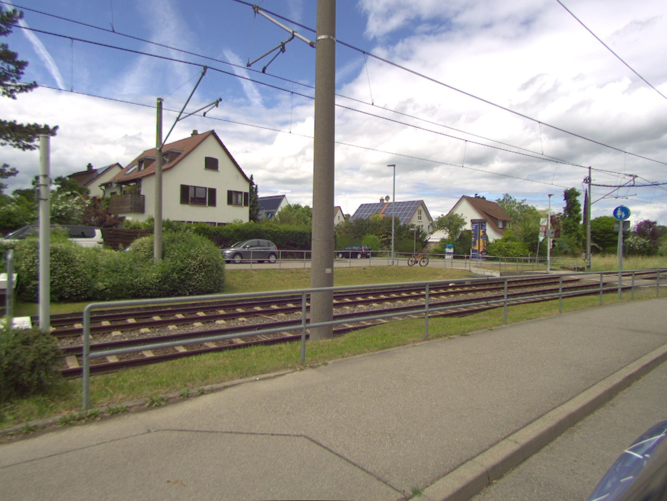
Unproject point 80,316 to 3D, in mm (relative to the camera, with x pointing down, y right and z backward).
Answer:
(1759, -7048, -11078)

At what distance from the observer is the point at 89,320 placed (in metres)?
10.6

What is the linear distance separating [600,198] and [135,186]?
3678 centimetres

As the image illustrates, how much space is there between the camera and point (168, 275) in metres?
14.7

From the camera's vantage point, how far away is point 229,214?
3483cm

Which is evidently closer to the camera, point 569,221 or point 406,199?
point 569,221

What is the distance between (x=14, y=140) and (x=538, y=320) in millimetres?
43072

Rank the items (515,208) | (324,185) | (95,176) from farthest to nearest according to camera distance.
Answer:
(515,208)
(95,176)
(324,185)

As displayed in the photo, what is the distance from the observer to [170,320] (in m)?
10.4

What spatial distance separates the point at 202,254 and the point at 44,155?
10.9 metres

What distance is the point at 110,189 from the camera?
37039mm

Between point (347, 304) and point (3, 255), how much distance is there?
11.2 m

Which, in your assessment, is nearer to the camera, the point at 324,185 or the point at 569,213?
the point at 324,185

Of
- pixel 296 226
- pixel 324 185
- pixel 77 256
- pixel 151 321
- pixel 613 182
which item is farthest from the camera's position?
pixel 613 182

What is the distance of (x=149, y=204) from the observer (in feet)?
96.5

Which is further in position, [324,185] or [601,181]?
[601,181]

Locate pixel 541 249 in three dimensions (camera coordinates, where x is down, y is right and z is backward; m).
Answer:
(-0.09, 17.92, -37.12)

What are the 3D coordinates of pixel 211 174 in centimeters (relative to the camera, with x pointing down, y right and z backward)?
(-604, -1006, -3339)

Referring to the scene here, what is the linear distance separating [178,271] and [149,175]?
57.2 feet

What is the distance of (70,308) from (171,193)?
20453mm

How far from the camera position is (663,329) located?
7609mm

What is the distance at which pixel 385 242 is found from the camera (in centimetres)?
4587

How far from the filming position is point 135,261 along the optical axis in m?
14.9
